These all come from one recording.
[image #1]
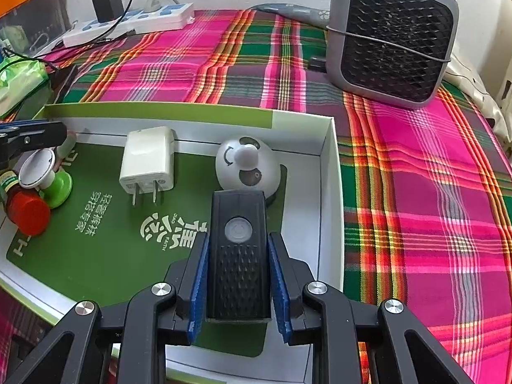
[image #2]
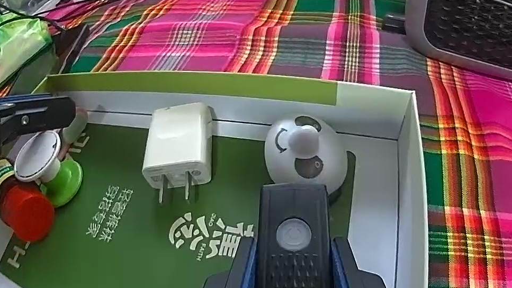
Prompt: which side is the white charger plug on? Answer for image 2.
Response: Left.

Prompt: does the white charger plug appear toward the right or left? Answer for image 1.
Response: Left.

